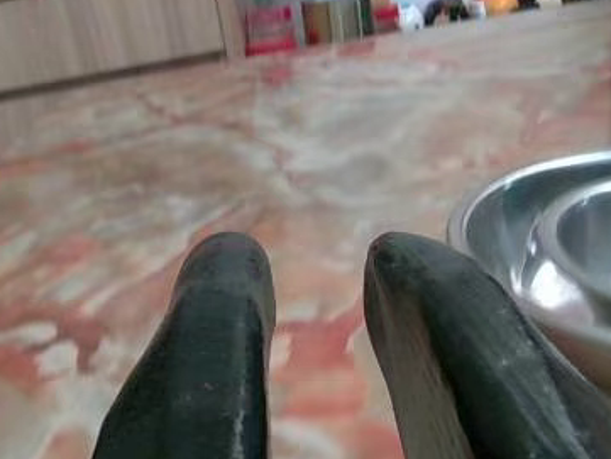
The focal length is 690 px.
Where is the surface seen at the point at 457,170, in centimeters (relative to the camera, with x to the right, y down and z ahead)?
(10.7, -4.3, 49.2)

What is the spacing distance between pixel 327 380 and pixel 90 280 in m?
0.191

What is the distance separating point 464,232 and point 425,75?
48.6 cm

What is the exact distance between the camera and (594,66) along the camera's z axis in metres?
0.689

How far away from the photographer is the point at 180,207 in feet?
1.655

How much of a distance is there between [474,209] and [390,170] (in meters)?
0.193

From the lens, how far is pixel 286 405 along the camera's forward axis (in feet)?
0.931

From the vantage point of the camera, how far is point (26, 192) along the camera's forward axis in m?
0.597

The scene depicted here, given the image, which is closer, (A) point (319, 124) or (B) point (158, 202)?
(B) point (158, 202)

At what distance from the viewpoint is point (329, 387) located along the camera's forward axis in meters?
0.292

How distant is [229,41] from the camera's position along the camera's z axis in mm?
1168

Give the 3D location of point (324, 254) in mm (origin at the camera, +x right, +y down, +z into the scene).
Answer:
(10, 14, 403)

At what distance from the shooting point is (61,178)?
617mm

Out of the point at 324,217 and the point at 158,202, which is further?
the point at 158,202

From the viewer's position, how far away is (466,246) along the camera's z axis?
0.966 ft

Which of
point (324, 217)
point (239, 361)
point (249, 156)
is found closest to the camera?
point (239, 361)

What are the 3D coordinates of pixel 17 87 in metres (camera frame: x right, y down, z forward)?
(-0.511, -0.253, 1.155)

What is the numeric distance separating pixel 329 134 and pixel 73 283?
0.284m

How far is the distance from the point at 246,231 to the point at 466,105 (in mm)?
282

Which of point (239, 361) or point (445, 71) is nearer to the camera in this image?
point (239, 361)

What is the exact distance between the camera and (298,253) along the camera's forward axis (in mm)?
410

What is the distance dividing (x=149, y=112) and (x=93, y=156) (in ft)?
0.488

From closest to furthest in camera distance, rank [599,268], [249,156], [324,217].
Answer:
[599,268] → [324,217] → [249,156]
